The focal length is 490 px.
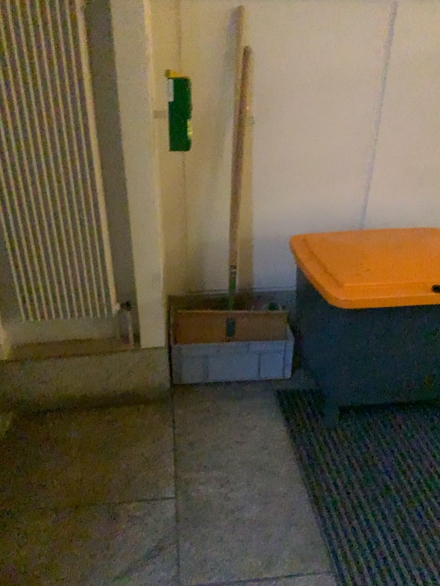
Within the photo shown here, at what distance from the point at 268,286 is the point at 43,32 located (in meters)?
1.54

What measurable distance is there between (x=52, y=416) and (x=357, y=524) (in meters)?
1.32

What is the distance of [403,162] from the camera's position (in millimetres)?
2363

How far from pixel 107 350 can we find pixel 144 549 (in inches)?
33.6

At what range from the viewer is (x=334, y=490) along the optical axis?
180 cm

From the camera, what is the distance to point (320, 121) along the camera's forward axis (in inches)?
87.8

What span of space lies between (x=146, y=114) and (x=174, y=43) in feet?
1.51

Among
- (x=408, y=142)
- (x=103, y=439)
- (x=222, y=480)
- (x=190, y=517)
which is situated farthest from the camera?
(x=408, y=142)

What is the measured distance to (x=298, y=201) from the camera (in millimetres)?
2404

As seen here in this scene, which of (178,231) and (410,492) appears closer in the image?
(410,492)

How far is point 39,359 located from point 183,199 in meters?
0.99

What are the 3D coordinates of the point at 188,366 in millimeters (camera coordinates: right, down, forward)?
(-149, 380, 2318)

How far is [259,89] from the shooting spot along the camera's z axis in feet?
7.02

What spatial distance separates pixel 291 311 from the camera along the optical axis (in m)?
2.29

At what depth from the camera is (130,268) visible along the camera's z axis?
2012mm

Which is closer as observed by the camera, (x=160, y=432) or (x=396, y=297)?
(x=396, y=297)

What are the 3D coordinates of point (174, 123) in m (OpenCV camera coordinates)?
(-0.17, -0.63, 1.88)

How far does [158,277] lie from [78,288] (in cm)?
38

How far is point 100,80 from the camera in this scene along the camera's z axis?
172 centimetres

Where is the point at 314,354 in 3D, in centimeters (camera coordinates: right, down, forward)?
(39, 28, 202)

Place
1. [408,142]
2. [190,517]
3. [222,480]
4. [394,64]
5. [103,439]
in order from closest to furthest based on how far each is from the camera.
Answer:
[190,517]
[222,480]
[103,439]
[394,64]
[408,142]

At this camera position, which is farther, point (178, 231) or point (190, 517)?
point (178, 231)

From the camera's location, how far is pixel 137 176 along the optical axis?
5.91 ft
